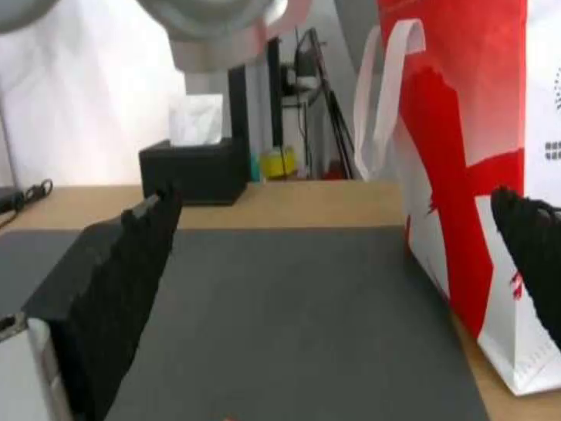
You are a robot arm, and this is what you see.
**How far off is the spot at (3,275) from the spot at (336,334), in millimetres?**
The 3D distance between the spot at (336,334) and the spot at (3,275) comes to 526 mm.

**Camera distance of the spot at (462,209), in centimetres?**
The camera sees the spot at (462,209) at a depth of 32.9 cm.

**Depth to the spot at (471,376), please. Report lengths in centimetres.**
The spot at (471,376) has a depth from the camera of 33.7 cm.

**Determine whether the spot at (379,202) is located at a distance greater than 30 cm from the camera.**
Yes.

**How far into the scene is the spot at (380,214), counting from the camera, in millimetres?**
The depth of the spot at (380,214) is 687 mm.

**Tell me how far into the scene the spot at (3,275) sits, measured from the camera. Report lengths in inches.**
The spot at (3,275) appears at a camera distance of 23.9 in.

